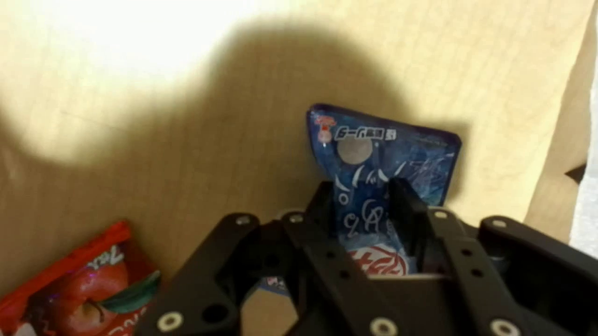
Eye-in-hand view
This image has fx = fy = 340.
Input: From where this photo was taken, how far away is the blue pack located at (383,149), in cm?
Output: approximately 15.3 cm
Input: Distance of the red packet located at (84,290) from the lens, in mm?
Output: approximately 146 mm
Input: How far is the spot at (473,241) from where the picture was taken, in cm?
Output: approximately 10.5 cm
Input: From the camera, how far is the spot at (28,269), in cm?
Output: approximately 15.3 cm
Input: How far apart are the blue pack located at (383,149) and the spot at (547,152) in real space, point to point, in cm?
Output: approximately 11.3 cm
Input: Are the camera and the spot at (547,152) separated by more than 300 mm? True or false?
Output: false
